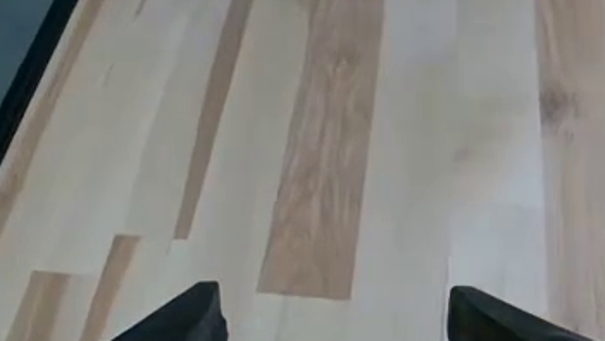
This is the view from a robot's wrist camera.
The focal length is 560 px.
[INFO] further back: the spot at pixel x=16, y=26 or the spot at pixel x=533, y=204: spot at pixel x=16, y=26
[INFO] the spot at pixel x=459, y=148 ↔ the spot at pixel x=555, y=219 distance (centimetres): 5.9
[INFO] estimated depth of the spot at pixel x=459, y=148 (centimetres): 29.4
